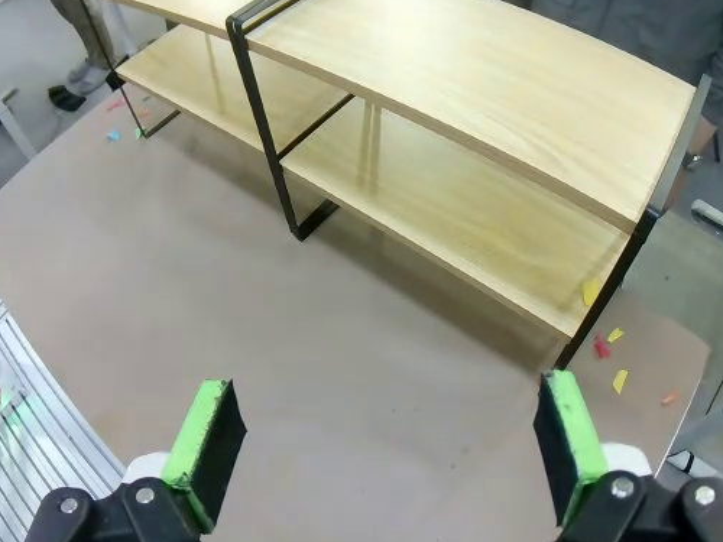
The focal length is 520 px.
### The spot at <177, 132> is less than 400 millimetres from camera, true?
nope

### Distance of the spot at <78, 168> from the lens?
Depth: 891 millimetres.

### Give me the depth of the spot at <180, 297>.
The camera is 721 millimetres from the spot at <180, 297>.

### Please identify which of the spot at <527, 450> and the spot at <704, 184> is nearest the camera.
The closer one is the spot at <527, 450>.

